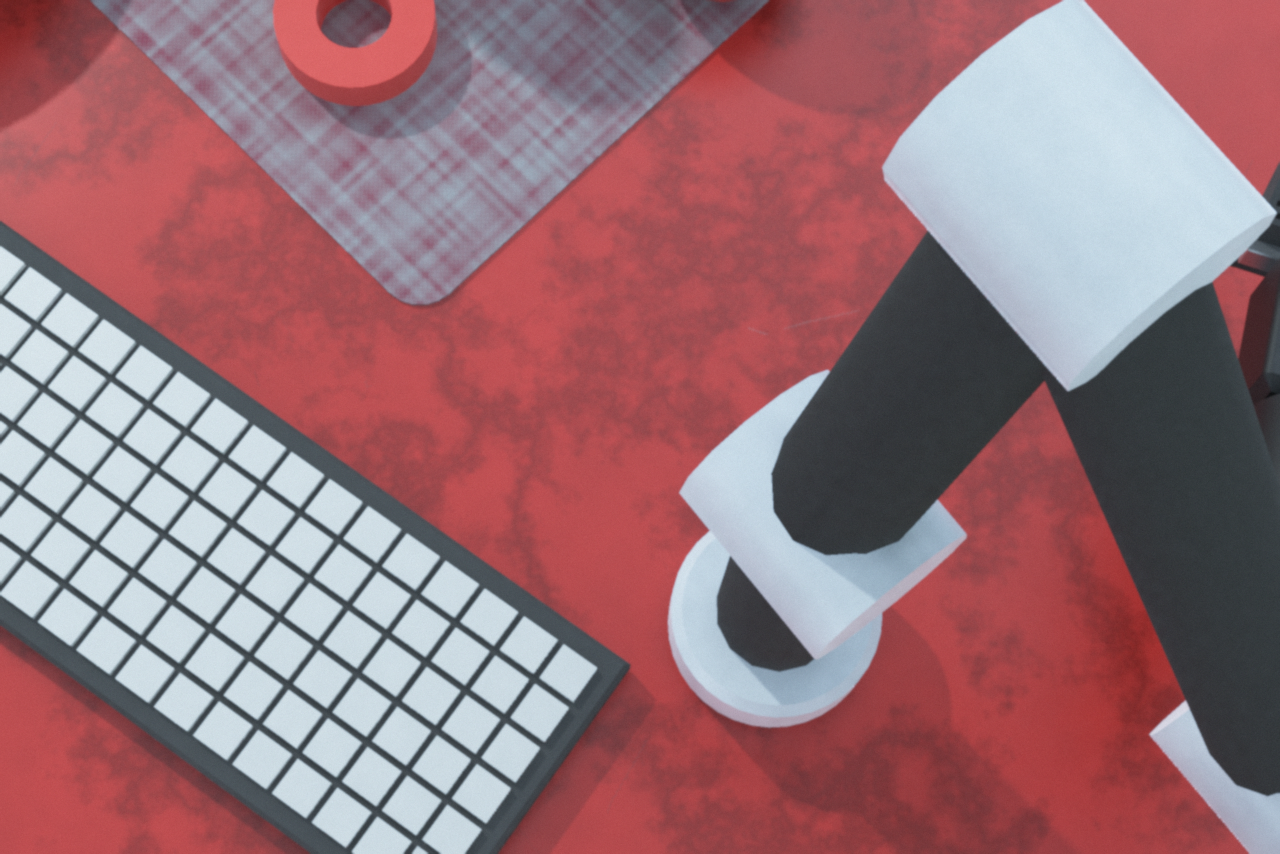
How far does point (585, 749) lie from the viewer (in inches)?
34.47

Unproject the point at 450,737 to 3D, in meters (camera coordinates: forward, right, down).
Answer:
(0.861, -0.073, 0.120)

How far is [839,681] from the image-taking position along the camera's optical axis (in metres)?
0.850

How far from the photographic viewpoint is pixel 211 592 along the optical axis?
870 mm

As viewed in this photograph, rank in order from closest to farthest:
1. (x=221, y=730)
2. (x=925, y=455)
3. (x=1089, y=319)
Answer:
(x=1089, y=319), (x=925, y=455), (x=221, y=730)

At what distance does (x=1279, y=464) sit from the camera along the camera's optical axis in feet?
2.483

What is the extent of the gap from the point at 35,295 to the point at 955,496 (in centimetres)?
38.1

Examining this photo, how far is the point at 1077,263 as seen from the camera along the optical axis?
1.626 feet

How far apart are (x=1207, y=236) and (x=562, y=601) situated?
444 mm

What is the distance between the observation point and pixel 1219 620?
2.055 feet

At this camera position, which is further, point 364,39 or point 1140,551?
point 364,39

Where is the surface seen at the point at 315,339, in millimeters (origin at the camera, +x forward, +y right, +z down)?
(917, -133, -36)

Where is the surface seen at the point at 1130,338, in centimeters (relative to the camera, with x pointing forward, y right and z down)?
(52.3, 11.5, -2.1)

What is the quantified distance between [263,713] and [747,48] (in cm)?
34.7

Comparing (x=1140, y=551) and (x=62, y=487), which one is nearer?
(x=1140, y=551)

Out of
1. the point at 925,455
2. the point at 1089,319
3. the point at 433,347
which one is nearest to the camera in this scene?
the point at 1089,319

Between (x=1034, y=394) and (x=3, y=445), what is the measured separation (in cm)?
41.7

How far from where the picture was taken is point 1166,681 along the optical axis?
890mm

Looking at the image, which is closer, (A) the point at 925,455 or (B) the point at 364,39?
(A) the point at 925,455

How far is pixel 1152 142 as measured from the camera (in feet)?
1.633

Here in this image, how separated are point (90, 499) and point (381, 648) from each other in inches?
5.12

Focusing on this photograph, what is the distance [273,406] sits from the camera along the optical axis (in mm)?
909

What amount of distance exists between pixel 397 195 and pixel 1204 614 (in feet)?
1.411
